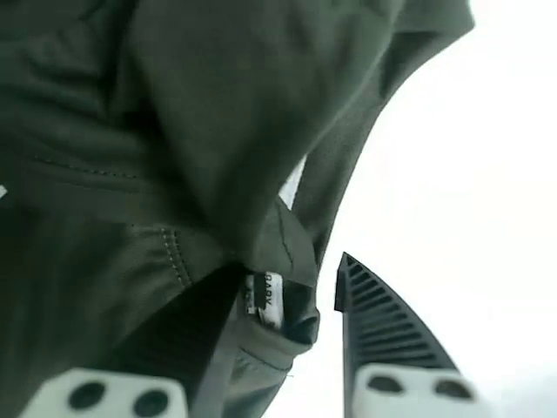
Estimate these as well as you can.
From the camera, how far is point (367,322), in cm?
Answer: About 9.5 centimetres from the camera.
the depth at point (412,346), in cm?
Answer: Roughly 8.7 centimetres.
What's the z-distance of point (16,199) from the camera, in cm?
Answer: Somewhere near 12.0 centimetres.
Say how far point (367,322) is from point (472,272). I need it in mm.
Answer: That's roughly 66 millimetres.
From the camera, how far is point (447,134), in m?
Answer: I'd say 0.126 metres.
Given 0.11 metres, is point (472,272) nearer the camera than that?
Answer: No
